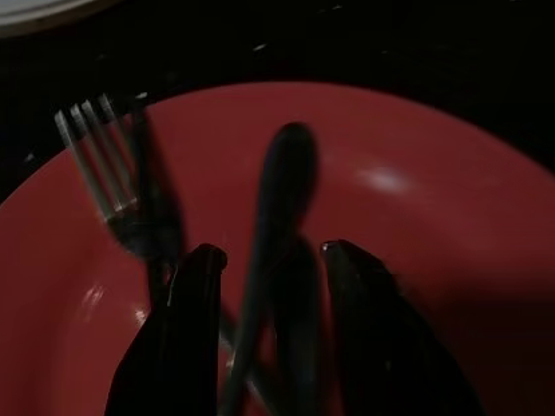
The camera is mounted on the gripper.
Say the depth of the fork near 114,182. Roughly is fine. Tell me briefly. -> 19 cm from the camera.
Can you tell me whether the spot at 56,302 or the spot at 28,19 is closer to the camera? Tell me briefly. -> It looks like the spot at 56,302 is nearer.
what is distance of the dark spoon near 280,202 to the camera
Roughly is fine. Tell me briefly. -> Roughly 19 cm.
What's the range from the camera to the red plate near 488,310? Roughly is fine. Tell me briefly. -> Maybe 17 cm.
Please give distance of the fork near 114,182 from the spot at 117,264. Roughly is fine. Tell me briefly. -> Approximately 3 cm.
